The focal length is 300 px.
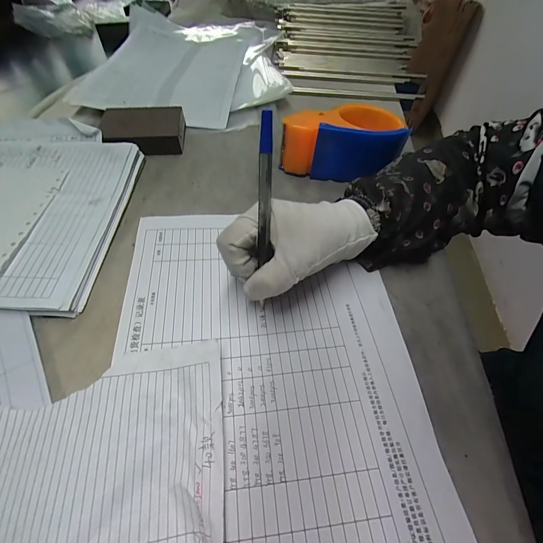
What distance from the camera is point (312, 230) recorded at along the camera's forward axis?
211 mm

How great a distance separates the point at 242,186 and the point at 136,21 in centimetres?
49.0

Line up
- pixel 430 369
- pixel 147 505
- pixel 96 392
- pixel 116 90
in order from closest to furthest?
pixel 147 505, pixel 96 392, pixel 430 369, pixel 116 90

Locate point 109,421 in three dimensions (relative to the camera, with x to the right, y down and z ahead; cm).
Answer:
(-9.8, 9.1, 18.0)

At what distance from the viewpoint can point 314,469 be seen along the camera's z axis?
17.9 cm

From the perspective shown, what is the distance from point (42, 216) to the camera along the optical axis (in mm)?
278

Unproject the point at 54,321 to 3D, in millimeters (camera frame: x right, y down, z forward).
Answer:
(-168, 39, 231)

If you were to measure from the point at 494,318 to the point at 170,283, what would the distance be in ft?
4.652

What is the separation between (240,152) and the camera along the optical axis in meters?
0.372

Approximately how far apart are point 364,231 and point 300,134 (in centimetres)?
14.5

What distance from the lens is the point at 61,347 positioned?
0.714 feet

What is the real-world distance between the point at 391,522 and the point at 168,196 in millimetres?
323

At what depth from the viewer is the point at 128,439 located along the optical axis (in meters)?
0.176

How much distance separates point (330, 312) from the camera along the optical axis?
9.56 inches

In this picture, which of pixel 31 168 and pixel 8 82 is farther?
pixel 8 82

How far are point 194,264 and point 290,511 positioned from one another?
0.623 ft

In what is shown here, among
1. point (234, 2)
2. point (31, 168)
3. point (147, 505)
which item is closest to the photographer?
point (147, 505)

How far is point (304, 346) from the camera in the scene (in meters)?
0.224

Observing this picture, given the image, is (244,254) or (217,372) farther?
(244,254)

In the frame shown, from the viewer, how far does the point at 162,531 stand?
159mm

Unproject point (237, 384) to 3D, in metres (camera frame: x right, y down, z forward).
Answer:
(-0.024, 0.079, 0.206)

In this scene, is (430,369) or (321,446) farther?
(430,369)

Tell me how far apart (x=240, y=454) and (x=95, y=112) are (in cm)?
45.5
